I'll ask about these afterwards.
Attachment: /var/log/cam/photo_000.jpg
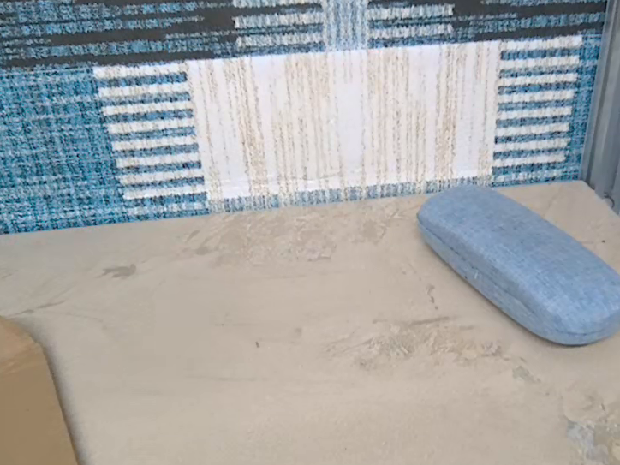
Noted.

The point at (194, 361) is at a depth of 0.329 metres.
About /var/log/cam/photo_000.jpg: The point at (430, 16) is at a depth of 0.460 metres.
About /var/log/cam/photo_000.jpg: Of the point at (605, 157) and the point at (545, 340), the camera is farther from the point at (605, 157).
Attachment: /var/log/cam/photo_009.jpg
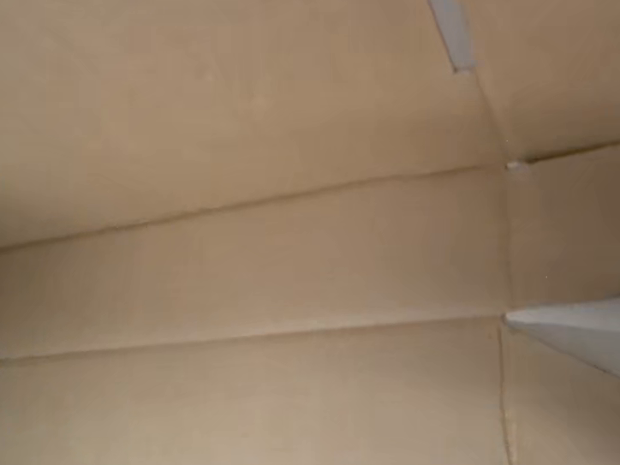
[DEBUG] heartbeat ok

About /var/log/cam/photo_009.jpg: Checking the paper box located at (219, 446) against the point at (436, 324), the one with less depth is the point at (436, 324).
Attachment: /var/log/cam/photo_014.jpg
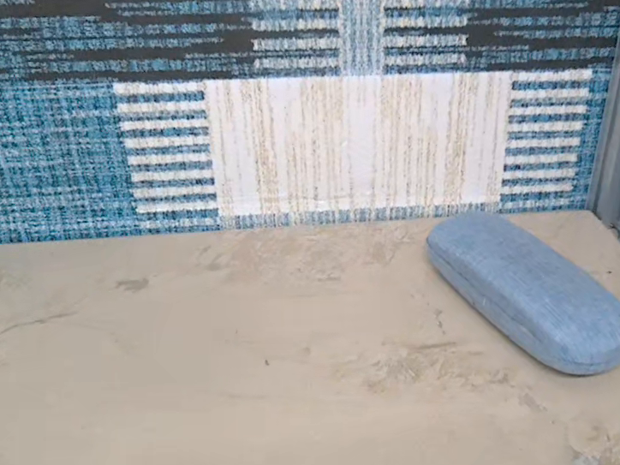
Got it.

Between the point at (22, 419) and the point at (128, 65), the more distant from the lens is the point at (128, 65).
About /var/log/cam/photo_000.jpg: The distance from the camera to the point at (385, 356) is 0.318 metres.
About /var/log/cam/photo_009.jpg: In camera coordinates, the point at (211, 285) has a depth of 0.241 metres.
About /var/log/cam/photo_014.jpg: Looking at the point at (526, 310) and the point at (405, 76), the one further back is the point at (405, 76).
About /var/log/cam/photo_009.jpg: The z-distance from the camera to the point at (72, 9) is 0.142 metres.
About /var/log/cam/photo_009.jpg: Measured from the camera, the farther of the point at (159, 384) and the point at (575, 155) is the point at (159, 384).
